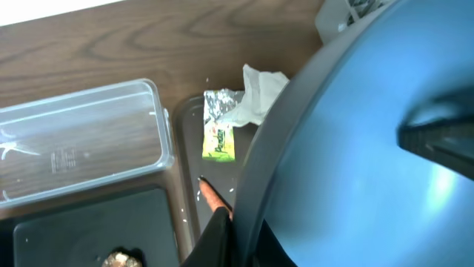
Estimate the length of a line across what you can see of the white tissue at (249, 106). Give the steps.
Actual span ≈ 10.3 cm
Opposite edges: (240, 126), (266, 72)
Apparent span = √((266 - 240)² + (126 - 72)²) = 60 px
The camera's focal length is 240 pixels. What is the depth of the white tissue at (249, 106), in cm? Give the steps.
Distance = focal length × actual span / apparent span = 240 × 10.3 / 60 = 41.2 cm
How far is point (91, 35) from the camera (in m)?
0.47
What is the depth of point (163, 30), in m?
0.48
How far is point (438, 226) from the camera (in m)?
0.16
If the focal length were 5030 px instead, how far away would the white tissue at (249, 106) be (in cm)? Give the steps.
Distance = focal length × actual span / apparent span = 5030 × 10.3 / 60 = 863.5 cm
